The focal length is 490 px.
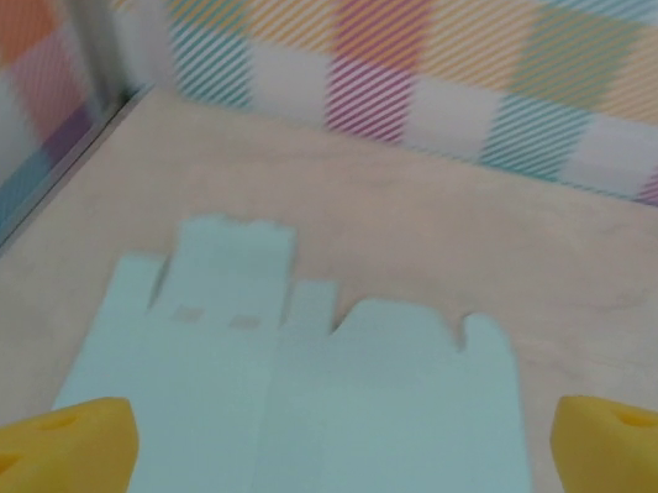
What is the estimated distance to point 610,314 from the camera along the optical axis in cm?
40.8

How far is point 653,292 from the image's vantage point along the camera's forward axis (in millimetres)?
426

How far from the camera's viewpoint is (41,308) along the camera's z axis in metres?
0.369

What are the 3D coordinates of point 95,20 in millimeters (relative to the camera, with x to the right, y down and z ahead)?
(-241, -233, 498)

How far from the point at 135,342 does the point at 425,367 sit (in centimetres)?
21.5

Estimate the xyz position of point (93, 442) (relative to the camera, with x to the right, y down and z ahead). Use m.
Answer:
(-0.039, 0.032, 0.081)

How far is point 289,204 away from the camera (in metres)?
0.456

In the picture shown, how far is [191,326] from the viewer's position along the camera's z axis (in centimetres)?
37.0

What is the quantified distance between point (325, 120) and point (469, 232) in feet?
0.675

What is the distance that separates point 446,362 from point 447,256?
0.104 m

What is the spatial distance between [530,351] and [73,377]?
33.9 centimetres

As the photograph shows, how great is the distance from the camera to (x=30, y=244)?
40.5cm

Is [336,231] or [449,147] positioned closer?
[336,231]

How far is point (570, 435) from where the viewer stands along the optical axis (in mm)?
87

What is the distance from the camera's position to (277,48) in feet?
1.604

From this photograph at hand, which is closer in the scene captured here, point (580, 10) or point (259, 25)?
point (580, 10)
